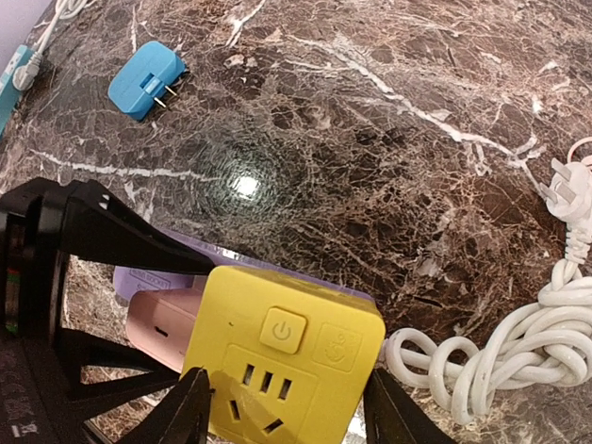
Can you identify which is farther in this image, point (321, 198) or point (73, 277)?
point (73, 277)

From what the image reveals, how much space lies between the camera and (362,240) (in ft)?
0.603

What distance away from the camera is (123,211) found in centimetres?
14.2

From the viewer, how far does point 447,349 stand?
13.9 cm

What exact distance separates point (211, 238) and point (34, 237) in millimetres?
121

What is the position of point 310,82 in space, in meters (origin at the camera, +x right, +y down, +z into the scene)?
(0.010, -0.096, 0.208)

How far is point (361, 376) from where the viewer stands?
8.7 centimetres

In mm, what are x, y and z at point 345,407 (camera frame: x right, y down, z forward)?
(15, 56, 86)

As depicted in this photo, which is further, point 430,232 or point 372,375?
point 430,232

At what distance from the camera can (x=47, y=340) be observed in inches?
3.75

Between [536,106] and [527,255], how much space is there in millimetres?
102

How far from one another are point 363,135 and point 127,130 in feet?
0.631

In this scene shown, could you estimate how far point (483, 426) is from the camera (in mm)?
146

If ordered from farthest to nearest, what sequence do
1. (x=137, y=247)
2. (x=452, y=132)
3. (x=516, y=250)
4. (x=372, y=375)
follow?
1. (x=452, y=132)
2. (x=516, y=250)
3. (x=137, y=247)
4. (x=372, y=375)

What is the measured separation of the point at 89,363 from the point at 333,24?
28.3 centimetres

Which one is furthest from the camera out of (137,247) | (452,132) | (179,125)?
(179,125)

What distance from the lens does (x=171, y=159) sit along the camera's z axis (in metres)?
0.225

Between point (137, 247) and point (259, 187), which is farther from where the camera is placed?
point (259, 187)

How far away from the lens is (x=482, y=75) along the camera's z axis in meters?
0.181

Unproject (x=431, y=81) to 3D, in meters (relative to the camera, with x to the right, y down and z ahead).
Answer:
(0.091, -0.093, 0.189)

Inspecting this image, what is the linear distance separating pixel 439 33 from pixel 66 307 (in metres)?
0.377

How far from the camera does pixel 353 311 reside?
0.302 feet

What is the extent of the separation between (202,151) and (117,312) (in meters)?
0.139
